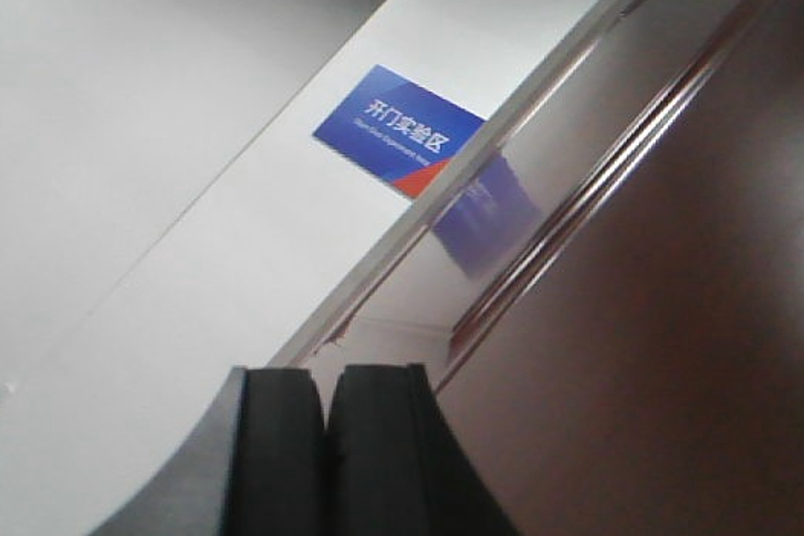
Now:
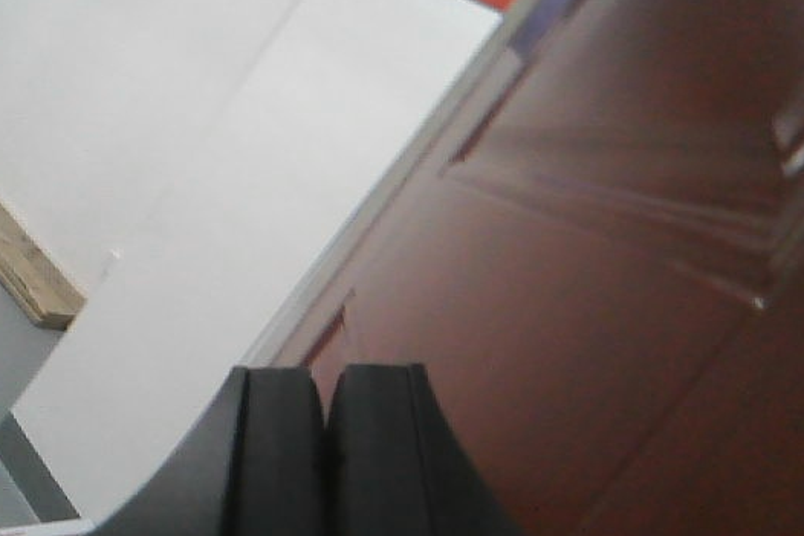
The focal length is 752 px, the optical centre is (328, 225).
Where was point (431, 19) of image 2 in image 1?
[351, 195]
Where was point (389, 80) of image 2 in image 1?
[307, 245]
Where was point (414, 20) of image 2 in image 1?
[336, 195]
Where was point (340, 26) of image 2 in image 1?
[267, 191]
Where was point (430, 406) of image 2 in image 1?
on the gripper
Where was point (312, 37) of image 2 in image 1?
[240, 197]
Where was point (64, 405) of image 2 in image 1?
out of view
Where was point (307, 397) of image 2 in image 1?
on the gripper
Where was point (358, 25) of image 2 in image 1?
[284, 192]
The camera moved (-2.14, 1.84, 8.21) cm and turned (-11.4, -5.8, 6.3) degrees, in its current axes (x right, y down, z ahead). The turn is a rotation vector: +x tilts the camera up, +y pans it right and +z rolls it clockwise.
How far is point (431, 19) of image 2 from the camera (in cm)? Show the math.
Same point in image 1: (351, 195)
Lens distortion: small
Without the rotation = (351, 195) rotated by (11.4, 5.8, -6.3) degrees = (418, 34)
Parallax in y = 34 - 19 = 15 px
Pixels from centre = 34 - 225 = -191 px
Depth = (focal length * move down - pixels from centre * move ahead) / parallax = (752 * 1.84 - (-191) * 8.21) / 15 = (1383.68 - (-1568.11)) / 15 = 2951.79 / 15 = 196.8 cm
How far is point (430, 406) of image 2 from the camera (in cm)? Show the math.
Same point in image 1: it moves with the camera, so can't triangulate
Estimated depth ≈ 9.5 cm
